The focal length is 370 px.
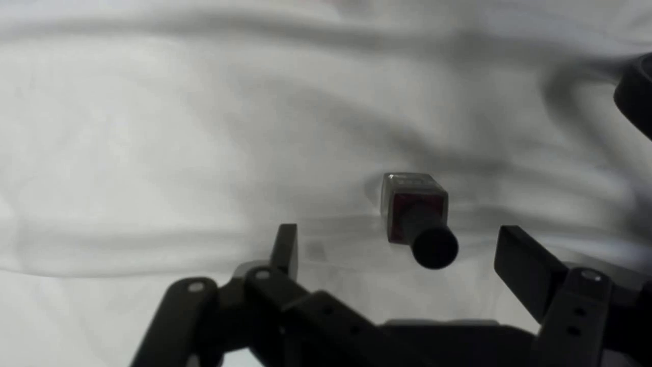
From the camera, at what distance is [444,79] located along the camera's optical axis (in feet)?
0.643

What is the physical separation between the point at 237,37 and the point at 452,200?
147 mm

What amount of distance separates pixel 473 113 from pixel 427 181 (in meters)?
0.046

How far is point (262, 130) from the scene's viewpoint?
0.209m

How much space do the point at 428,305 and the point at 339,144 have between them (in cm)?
11.1

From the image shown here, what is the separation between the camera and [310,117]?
0.674 ft

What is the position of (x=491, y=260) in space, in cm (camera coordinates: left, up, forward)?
(-9.4, -4.3, 21.6)

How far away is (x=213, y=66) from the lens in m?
0.203

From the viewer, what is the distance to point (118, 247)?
0.760ft

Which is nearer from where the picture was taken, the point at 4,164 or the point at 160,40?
the point at 160,40

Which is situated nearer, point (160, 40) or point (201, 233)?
point (160, 40)

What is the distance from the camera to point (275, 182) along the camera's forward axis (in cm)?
21.5

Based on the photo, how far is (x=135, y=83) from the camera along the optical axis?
8.19 inches

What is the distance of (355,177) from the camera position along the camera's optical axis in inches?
8.32

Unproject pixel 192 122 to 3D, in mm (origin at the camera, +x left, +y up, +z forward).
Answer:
(77, 36, 211)

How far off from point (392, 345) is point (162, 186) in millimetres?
185

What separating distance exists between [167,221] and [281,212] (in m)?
0.070

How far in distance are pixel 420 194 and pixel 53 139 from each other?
8.31 inches

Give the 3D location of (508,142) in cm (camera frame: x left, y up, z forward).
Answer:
(-9.7, 2.3, 20.1)

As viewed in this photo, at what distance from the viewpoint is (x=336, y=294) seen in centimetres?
22.8
